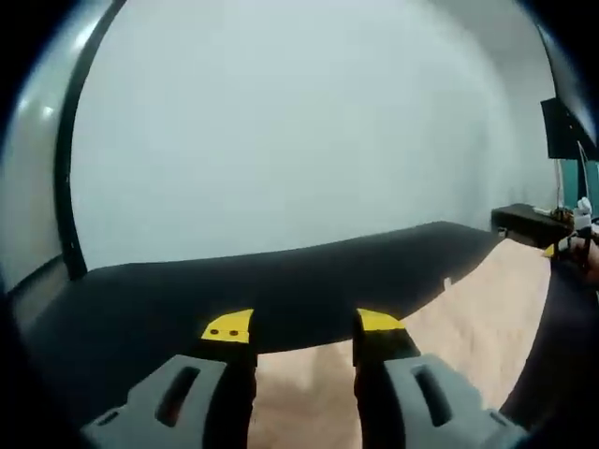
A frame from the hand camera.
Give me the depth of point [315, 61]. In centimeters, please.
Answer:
I'd estimate 39.0 cm.
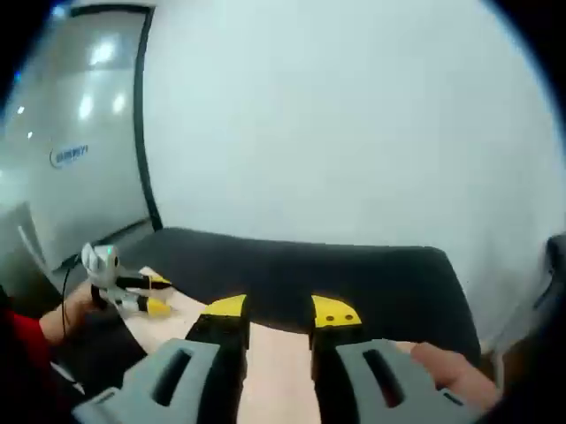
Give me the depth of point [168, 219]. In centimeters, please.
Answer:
I'd estimate 88.8 cm.
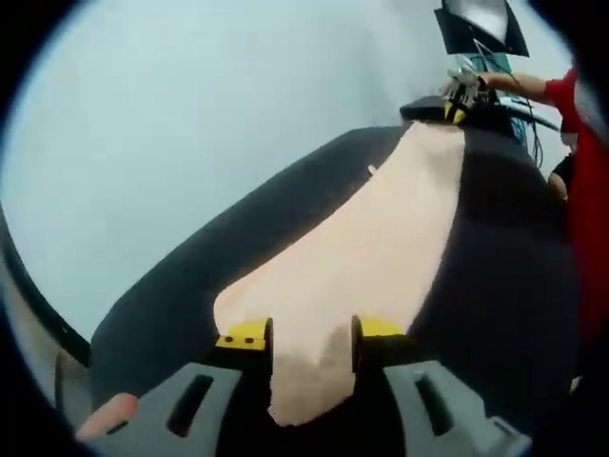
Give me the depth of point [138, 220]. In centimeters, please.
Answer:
I'd estimate 33.4 cm.
